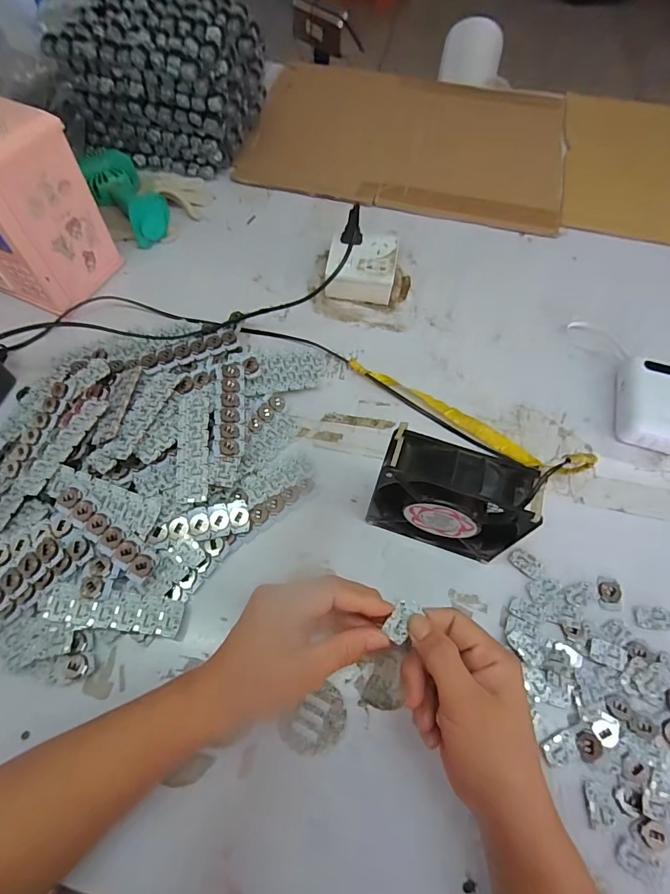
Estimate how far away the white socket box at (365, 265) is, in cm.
57.1
